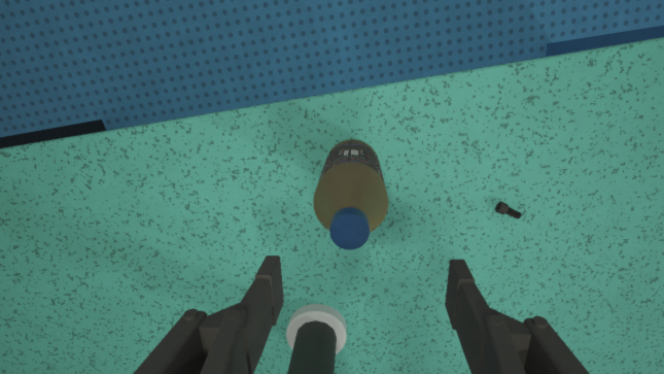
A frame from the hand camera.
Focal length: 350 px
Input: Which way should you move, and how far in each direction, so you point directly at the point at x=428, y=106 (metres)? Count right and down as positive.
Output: +0.076, -0.052
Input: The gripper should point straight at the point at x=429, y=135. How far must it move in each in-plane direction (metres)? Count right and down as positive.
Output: +0.080, -0.017
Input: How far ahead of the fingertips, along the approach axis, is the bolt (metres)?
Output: 0.282
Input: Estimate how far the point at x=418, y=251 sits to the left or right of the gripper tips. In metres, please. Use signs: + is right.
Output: +0.075
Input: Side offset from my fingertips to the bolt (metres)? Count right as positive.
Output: +0.185
